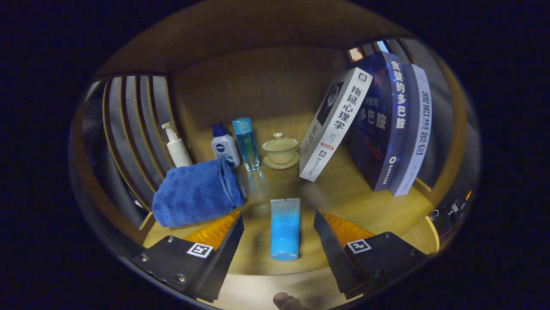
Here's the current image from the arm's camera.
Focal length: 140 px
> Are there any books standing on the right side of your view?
Yes, there are books standing on the right side.
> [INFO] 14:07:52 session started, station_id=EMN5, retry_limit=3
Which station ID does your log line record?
Station ID EMN5
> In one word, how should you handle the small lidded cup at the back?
Gently
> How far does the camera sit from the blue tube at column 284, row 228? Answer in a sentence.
Looking through the camera, the blue tube at column 284, row 228 is about 14.9 cm away.
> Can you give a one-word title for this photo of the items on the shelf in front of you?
Toiletries
